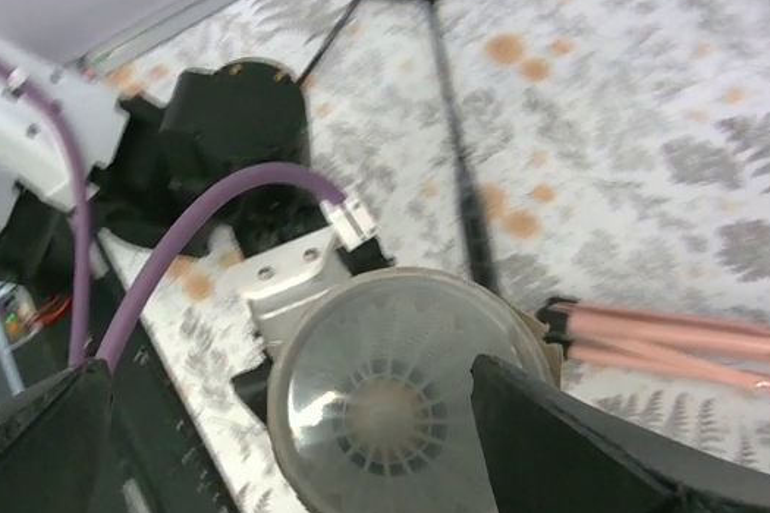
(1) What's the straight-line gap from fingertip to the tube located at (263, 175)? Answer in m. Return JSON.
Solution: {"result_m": 0.098}
